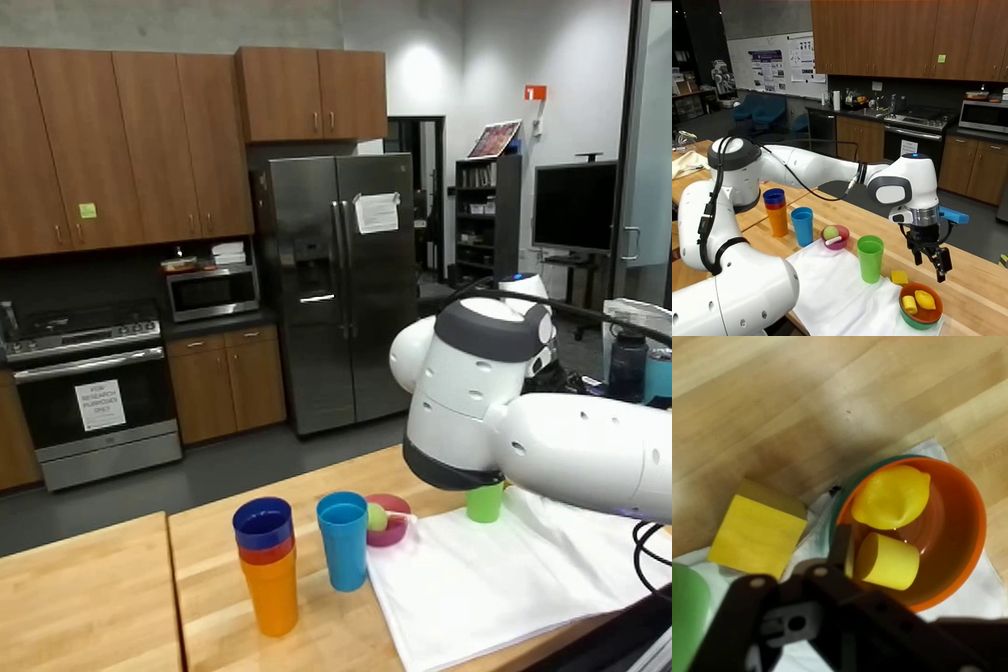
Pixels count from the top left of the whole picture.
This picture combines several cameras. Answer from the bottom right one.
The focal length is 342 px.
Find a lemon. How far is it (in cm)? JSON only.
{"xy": [894, 497], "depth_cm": 24.4}
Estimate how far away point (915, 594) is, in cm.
28.2
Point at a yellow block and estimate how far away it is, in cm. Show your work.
Position in the image: (758, 536)
Edges: (742, 571), (777, 492)
Apparent size = sqrt((777 - 742)**2 + (571 - 492)**2) = 86 px
True size ~ 6.3 cm
Distance from the camera = focal length * true size / apparent size = 342 * 6.3 / 86 = 25.1 cm
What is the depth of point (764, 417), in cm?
26.4
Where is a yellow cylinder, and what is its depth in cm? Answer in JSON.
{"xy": [890, 561], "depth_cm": 26.0}
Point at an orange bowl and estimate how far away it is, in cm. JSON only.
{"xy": [961, 536], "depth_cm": 29.7}
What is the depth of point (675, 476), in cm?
25.7
